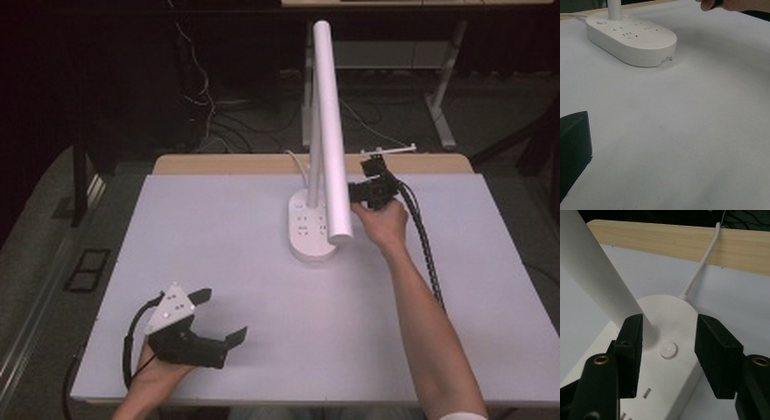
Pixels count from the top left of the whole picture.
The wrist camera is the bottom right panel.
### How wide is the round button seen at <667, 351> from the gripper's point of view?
1.3 centimeters.

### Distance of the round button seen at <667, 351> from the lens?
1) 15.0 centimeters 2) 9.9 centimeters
1)

